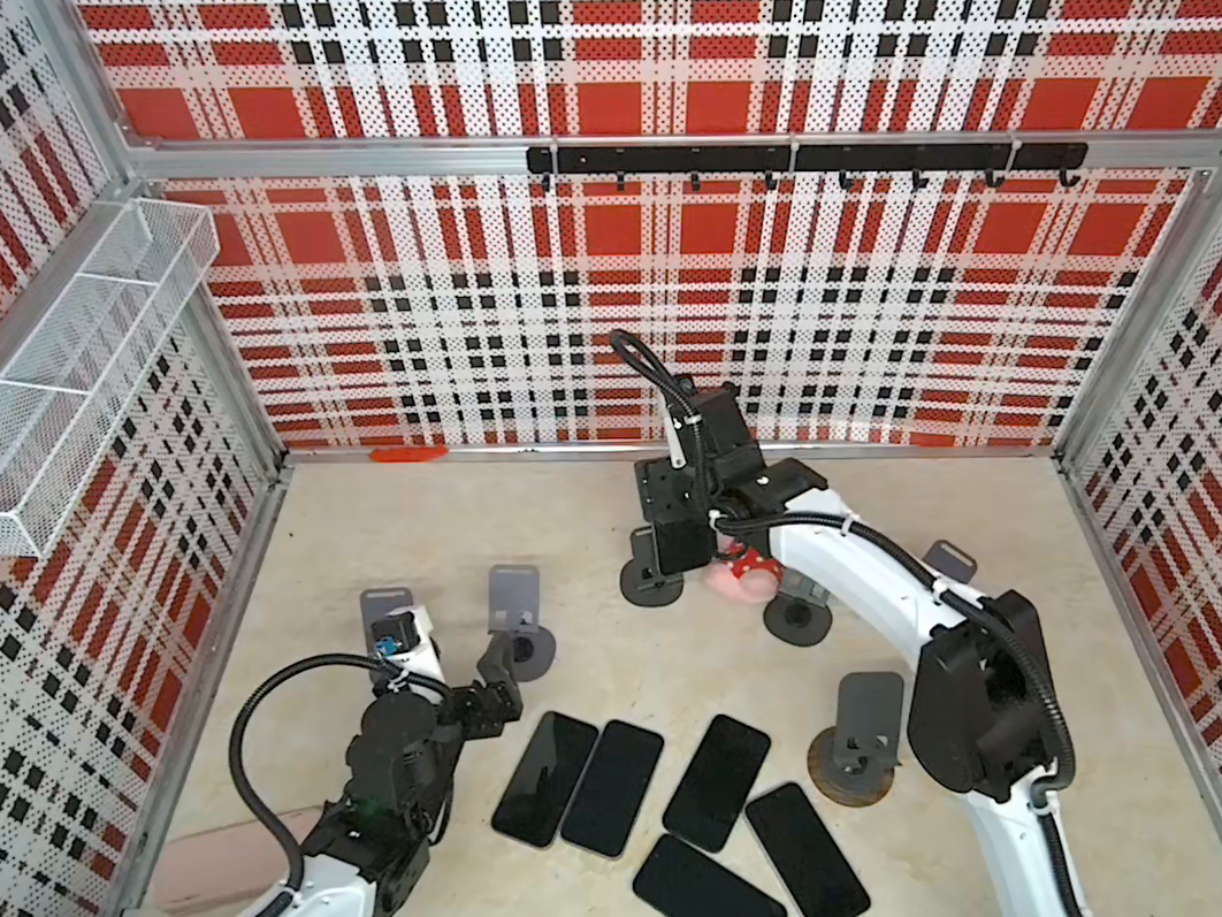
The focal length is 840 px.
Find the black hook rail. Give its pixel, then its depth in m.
(618, 161), 0.894 m
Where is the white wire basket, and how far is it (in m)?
(5, 479), 0.695 m
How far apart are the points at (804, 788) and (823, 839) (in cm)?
5.6
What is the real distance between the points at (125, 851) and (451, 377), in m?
0.697
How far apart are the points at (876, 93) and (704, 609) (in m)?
0.606
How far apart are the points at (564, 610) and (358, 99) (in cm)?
61.3
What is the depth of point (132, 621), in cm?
94.9
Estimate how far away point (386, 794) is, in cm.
63.0
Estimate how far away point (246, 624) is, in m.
1.062
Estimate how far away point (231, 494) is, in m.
1.186
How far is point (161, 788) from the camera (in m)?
0.964
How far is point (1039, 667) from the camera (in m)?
0.599
